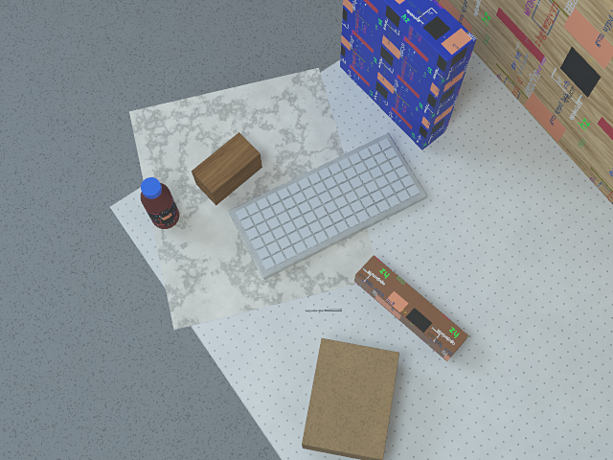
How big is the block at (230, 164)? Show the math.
True size: about 11.0 cm
Endpoints: (201, 190), (253, 146)
Apparent size = sqrt((253 - 201)^2 + (190 - 146)^2) = 68 px
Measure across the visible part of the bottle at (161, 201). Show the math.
True size: about 4.4 cm
Endpoints: (146, 209), (171, 196)
Apparent size = sqrt((171 - 146)^2 + (209 - 196)^2) = 28 px
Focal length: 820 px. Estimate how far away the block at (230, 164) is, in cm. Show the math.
Depth = focal length * true size / apparent size = 820 * 11.0 / 68 = 132.6 cm
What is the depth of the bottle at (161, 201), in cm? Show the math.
Depth = focal length * true size / apparent size = 820 * 4.4 / 28 = 128.9 cm
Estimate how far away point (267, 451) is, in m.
1.91
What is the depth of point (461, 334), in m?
1.24
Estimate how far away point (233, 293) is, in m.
1.31
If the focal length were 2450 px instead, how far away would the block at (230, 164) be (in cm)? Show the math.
Depth = focal length * true size / apparent size = 2450 * 11.0 / 68 = 396.3 cm
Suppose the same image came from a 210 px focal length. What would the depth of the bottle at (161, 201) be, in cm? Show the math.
Depth = focal length * true size / apparent size = 210 * 4.4 / 28 = 33.0 cm
